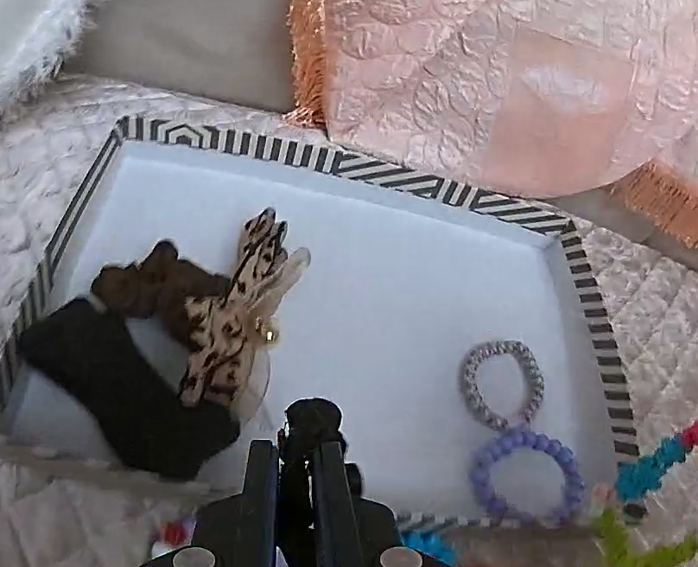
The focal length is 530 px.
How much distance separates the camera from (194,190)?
0.33 meters

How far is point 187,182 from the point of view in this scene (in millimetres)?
336

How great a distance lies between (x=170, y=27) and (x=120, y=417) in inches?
14.30

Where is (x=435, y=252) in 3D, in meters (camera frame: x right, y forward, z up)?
(0.059, 0.357, 0.021)

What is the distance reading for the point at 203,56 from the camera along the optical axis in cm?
43.0

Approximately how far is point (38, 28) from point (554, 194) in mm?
421

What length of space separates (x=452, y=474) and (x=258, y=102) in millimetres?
347

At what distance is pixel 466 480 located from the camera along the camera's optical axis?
0.26 m

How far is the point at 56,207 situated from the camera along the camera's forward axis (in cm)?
30.1

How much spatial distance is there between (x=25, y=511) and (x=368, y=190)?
0.932ft

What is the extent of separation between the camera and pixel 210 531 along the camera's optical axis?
8.1 cm

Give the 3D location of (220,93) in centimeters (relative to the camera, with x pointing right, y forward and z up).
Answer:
(-11.2, 45.2, 17.3)

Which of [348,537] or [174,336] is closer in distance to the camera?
[348,537]

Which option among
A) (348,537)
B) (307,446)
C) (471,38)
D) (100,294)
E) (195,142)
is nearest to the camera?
(348,537)

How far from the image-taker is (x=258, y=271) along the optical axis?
0.931 feet

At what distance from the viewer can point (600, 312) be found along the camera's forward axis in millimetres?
326

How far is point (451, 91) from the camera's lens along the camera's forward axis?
1.313 feet

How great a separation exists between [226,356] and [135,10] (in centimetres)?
35.0

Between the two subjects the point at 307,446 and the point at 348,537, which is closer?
the point at 348,537

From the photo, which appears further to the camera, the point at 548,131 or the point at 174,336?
the point at 548,131

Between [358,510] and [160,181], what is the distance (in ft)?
0.95

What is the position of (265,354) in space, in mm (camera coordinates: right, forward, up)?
(-43, 270, -36)

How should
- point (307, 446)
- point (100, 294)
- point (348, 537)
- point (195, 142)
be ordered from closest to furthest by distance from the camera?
1. point (348, 537)
2. point (307, 446)
3. point (100, 294)
4. point (195, 142)
